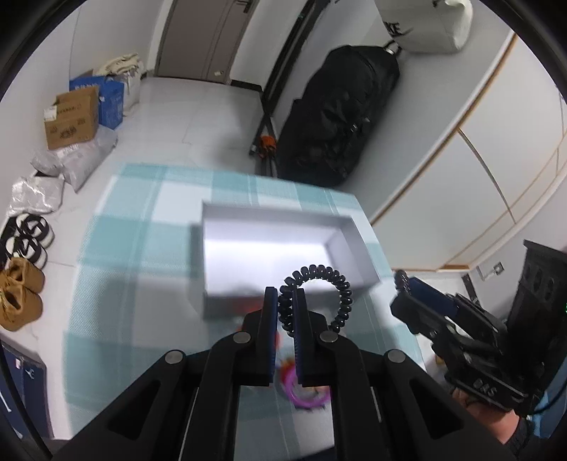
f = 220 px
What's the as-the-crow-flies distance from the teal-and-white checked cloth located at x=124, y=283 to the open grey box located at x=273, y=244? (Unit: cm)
18.2 cm
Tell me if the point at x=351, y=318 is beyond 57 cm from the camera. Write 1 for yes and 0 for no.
0
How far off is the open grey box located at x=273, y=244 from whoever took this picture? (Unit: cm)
27.4 cm
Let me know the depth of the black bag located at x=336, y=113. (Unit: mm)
409 mm
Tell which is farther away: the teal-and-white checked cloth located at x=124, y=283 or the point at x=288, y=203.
the point at x=288, y=203
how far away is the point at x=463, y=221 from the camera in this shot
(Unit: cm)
59.5 cm
